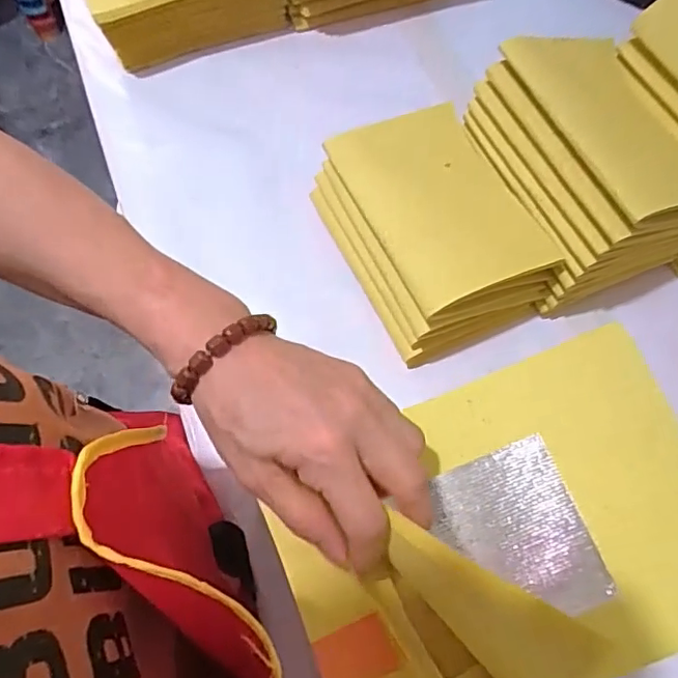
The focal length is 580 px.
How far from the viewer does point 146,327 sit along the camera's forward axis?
260 mm

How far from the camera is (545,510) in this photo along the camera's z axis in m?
0.310

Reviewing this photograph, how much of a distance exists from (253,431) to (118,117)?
0.413 meters

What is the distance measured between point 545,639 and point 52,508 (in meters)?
0.189

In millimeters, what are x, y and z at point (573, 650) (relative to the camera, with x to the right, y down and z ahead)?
(92, 122, 228)

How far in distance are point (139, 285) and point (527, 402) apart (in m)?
0.216

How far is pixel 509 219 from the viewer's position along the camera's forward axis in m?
0.412

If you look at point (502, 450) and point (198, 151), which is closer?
point (502, 450)

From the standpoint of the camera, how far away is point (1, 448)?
0.508 feet

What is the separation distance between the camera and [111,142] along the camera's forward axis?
520mm

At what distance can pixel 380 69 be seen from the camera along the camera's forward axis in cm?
55.4

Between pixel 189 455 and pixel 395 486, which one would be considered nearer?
pixel 395 486

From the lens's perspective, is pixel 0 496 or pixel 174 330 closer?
pixel 0 496

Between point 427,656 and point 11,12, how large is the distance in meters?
2.122

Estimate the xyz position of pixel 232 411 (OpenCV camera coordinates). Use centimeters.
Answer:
(-4.4, 3.0, 24.3)

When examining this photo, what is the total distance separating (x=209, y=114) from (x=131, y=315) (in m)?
0.327

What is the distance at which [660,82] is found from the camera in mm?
466

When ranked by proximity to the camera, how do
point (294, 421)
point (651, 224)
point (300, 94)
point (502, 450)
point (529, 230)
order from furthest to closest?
1. point (300, 94)
2. point (529, 230)
3. point (651, 224)
4. point (502, 450)
5. point (294, 421)

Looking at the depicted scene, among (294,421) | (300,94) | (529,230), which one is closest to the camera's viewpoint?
(294,421)

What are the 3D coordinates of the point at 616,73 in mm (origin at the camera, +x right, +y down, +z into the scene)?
(215, -206, 453)

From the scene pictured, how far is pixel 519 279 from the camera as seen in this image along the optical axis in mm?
391

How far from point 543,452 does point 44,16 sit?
2052mm

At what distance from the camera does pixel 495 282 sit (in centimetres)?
37.8
